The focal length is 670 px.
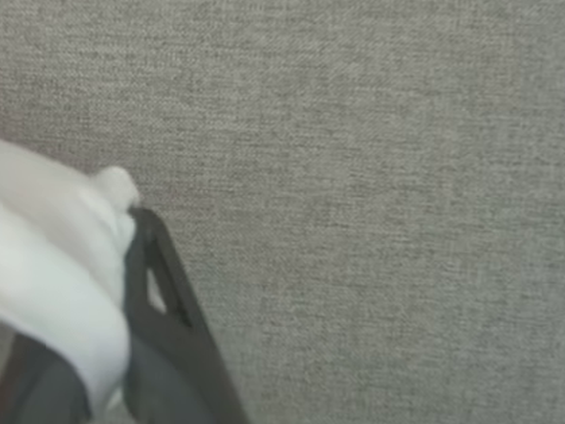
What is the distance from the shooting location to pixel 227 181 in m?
0.168

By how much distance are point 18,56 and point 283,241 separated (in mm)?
82

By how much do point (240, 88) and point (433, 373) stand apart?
8.4 centimetres

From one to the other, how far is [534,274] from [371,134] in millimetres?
51

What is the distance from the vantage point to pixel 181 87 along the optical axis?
16.5 cm

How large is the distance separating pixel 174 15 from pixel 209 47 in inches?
0.48

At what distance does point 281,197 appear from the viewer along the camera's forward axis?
171 millimetres

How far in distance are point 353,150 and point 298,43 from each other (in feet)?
0.097

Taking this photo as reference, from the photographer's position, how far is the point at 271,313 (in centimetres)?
17.3

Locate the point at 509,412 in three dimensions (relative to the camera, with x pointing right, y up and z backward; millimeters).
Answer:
(52, -48, -185)

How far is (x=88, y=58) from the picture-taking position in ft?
0.526

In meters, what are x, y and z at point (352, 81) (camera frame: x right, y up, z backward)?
(0.017, 0.032, -0.172)

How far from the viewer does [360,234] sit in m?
0.175

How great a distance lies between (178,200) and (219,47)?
0.040 metres

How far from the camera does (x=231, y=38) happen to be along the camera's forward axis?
167 millimetres

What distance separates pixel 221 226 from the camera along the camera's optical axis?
169mm

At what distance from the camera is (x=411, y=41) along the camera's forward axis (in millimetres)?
175

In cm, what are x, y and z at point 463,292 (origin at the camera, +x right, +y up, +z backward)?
(4.2, -1.9, -18.1)
